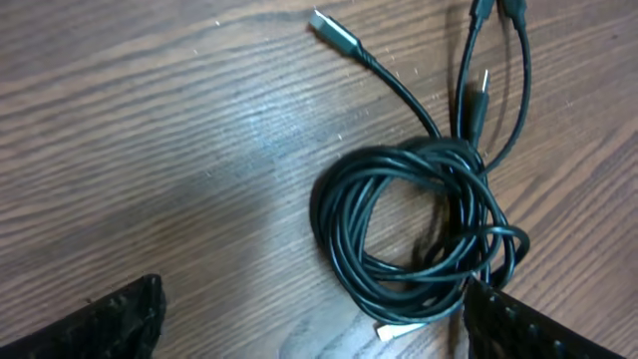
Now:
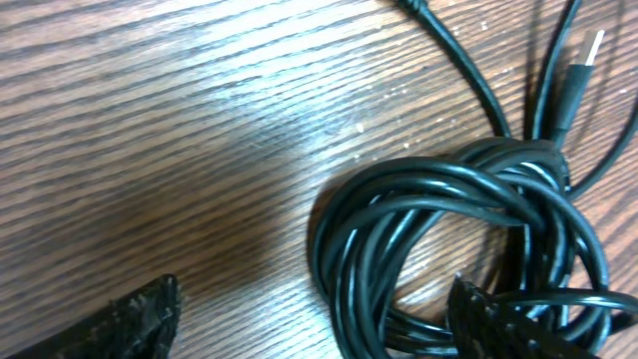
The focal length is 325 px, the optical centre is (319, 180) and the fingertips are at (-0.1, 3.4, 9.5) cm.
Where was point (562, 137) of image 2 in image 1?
[476, 138]
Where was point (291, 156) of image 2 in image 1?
[296, 155]
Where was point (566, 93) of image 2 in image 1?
[473, 109]
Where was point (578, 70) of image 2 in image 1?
[478, 95]
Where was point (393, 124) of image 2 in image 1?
[361, 133]
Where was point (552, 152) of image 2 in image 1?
[465, 145]
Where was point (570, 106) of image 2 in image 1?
[477, 117]
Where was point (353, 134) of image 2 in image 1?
[336, 140]
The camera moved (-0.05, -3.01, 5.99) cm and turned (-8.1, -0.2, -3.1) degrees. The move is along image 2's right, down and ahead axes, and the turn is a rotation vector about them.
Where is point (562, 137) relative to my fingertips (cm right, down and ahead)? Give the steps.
Match in image 1: (476, 138)
Lens distortion: small
Corrected for the turn = (476, 138) rotated by (8.1, 0.2, 3.1) degrees = (485, 99)
Parallax in x = 485 - 562 = -77 px
Pixels from centre = 485 - 319 = 166 px
Depth = (focal length * move right - pixels from centre * move ahead) / parallax = (325 * (-0.05) - 166 * 5.99) / (-77) = (-16.25 - 994.34) / (-77) = -1010.59 / (-77) = 13.1 cm
Right of the camera = (x - centre x) * depth / focal length = (562 - 319) * 13.1 / 325 = 9.8 cm
Down from the camera = (y - centre y) * depth / focal length = (137 - 180) * 13.1 / 325 = -1.7 cm
From the fingertips = (right, down, depth) - fingertips = (9.8, -1.7, 13.1) - (-0.1, 3.4, 9.5) = (9.9, -5.1, 3.6) cm
Between the fingers? no
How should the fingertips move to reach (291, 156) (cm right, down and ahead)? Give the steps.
Match in image 1: (296, 155)
Lens distortion: small
Corrected for the turn = (296, 155) rotated by (8.1, 0.2, 3.1) degrees = (299, 107)
Parallax in y = 107 - 156 = -49 px
Pixels from centre = 107 - 180 = -73 px
Depth = (focal length * move down - pixels from centre * move ahead) / parallax = (325 * (-3.01) - (-73) * 5.99) / (-49) = (-978.25 - (-437.27)) / (-49) = -540.98 / (-49) = 11.0 cm
Right of the camera = (x - centre x) * depth / focal length = (291 - 319) * 11.0 / 325 = -0.9 cm
Down from the camera = (y - centre y) * depth / focal length = (156 - 180) * 11.0 / 325 = -0.8 cm
From the fingertips = (right, down, depth) - fingertips = (-0.9, -0.8, 11.0) - (-0.1, 3.4, 9.5) = (-0.8, -4.2, 1.5) cm
Between the fingers? no
